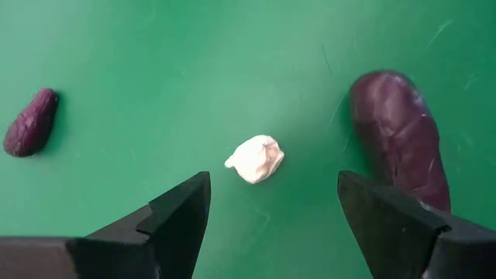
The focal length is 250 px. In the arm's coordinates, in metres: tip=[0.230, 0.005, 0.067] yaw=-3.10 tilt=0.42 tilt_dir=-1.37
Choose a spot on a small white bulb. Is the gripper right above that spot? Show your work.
Small white bulb: at (256, 159)
Going straight down, the gripper lands at: (271, 176)
Gap right in the picture ≈ -0.011 m
Gap up in the picture ≈ 0.011 m
Picture right, in the arm's axes = (cos(yaw), sin(yaw)) = (cos(-3.10), sin(-3.10)) = (-0.999, -0.042)
Picture up, in the arm's axes = (-sin(yaw), cos(yaw)) = (0.042, -0.999)
Move = gap right × picture right + gap up × picture up = -0.011 × (-0.999, -0.042) + 0.011 × (0.042, -0.999) = (0.011, -0.011) m
Target = tip + move = (0.230, 0.005) + (0.011, -0.011) = (0.241, -0.006) m
Distance to move = √(0.011² + (-0.011)²) = 0.016 m
Lined up (within 0.02 m)? 0.016 < 0.02, so yes
